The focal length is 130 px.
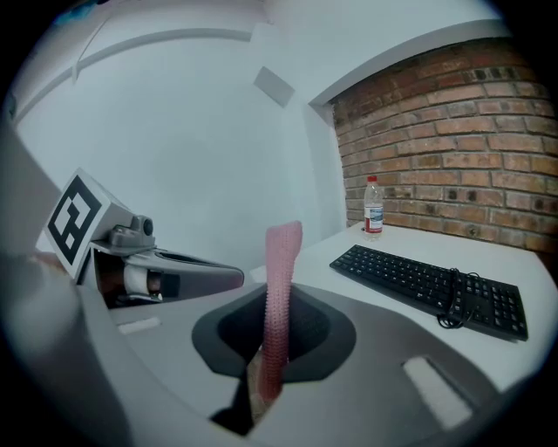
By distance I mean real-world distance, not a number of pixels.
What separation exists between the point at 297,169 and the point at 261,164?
0.648 feet

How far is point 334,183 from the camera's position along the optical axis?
2.212ft

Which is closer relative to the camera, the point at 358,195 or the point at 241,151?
the point at 241,151

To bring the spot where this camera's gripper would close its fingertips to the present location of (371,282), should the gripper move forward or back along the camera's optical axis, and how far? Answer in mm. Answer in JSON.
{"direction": "forward", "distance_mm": 115}

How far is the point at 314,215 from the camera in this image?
67.2 centimetres

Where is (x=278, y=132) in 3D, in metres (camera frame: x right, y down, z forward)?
(-0.007, -0.459, 0.628)

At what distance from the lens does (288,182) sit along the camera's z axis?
0.676 m

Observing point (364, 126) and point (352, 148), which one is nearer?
point (364, 126)

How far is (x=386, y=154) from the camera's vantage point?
442 mm

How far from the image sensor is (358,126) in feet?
1.663

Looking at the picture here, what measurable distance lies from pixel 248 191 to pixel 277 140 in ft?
1.034

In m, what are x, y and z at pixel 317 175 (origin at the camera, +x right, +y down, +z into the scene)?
(0.189, -0.212, 0.626)

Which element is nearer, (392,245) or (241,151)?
(392,245)

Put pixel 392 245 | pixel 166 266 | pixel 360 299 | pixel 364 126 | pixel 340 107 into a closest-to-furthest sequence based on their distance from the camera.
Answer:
pixel 166 266 → pixel 360 299 → pixel 392 245 → pixel 364 126 → pixel 340 107

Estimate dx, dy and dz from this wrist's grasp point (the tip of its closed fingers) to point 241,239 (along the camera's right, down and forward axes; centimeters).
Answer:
(-17.3, 4.6, 48.6)

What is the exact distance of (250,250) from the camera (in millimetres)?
616

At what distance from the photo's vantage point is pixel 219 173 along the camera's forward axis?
0.529m

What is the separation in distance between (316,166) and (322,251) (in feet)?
1.373

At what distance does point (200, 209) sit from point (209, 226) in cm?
8.2

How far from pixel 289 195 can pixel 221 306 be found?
2.147 feet

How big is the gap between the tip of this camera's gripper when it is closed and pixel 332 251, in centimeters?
35.9

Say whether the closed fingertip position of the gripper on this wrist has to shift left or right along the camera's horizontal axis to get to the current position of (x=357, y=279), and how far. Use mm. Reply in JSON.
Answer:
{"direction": "right", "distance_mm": 179}

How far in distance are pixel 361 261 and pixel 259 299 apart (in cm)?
30.1

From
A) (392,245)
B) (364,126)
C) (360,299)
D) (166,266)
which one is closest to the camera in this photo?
(166,266)

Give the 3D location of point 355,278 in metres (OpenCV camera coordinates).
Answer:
(0.168, 0.134, 0.255)

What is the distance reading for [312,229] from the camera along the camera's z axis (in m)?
0.703

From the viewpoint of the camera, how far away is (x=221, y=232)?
0.553m
